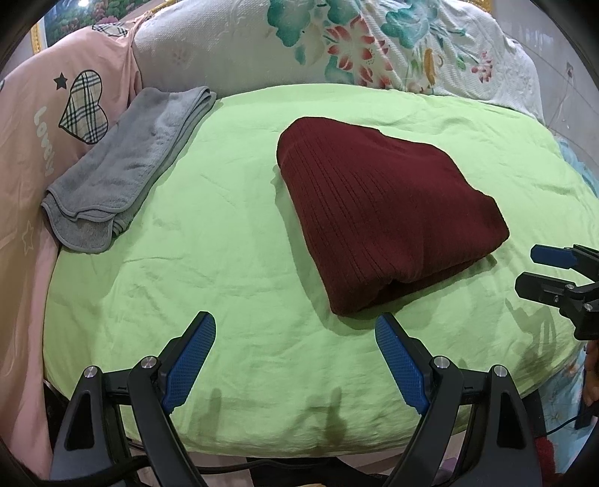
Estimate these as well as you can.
Relative to the camera, the spot at pixel (416, 74) sits at a depth of 45.5 centimetres.
Relative to the camera, the spot at pixel (434, 328) sits at a depth of 18.0 centimetres.
Relative to the camera, the folded grey towel located at (124, 169) sits at a depth of 33.1 centimetres.
Relative to the camera, the spot at pixel (199, 329) sits at a depth of 9.7 centimetres.
Relative to the camera, the spot at pixel (233, 79) sits at a depth of 48.6 centimetres.
Relative to the camera, the spot at pixel (341, 284) sits at a depth of 17.2 centimetres.
The scene depth at the spot at pixel (328, 394) is 16.3 centimetres.
The range from the camera to the spot at pixel (187, 115) is 41.9 centimetres.
